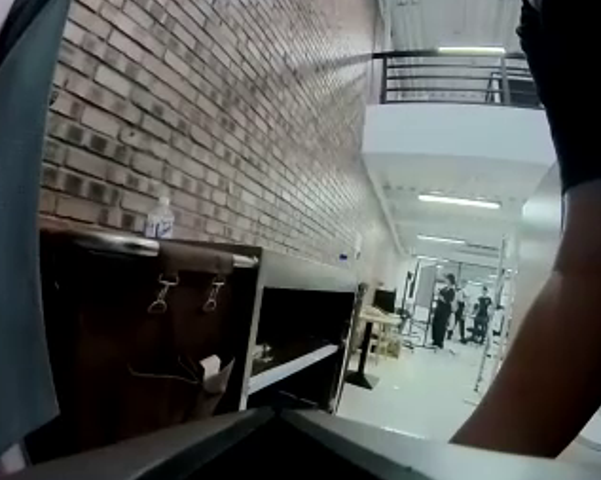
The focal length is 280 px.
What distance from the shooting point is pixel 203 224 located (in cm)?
104.5

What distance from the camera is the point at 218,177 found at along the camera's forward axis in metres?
1.101

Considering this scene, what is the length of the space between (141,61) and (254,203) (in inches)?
30.62

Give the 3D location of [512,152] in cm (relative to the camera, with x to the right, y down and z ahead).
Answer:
(214.7, -92.0, 256.3)

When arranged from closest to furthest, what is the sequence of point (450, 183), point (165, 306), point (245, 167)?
1. point (165, 306)
2. point (245, 167)
3. point (450, 183)

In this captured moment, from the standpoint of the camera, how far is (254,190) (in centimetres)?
134.8

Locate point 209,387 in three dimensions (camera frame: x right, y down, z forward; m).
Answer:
(-0.143, 0.234, 0.402)

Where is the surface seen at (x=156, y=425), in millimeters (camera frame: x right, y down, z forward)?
(-219, 284, 351)

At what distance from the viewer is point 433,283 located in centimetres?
515.0

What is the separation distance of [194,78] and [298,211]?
3.470 ft

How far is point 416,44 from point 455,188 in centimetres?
230.1

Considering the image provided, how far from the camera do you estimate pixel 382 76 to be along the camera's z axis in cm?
333.7

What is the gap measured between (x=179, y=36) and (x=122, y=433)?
111.8 cm

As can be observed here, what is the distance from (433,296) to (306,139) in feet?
14.435

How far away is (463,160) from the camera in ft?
9.379

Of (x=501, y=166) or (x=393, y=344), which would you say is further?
(x=393, y=344)

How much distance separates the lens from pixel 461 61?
3.133m

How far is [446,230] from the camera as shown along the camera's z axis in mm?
5119

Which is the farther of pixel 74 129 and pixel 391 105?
pixel 391 105

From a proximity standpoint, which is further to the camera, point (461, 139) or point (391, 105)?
point (391, 105)

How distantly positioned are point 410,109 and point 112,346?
347.1 centimetres

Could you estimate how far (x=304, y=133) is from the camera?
1.798 metres

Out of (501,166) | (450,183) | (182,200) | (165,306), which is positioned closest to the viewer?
(165,306)
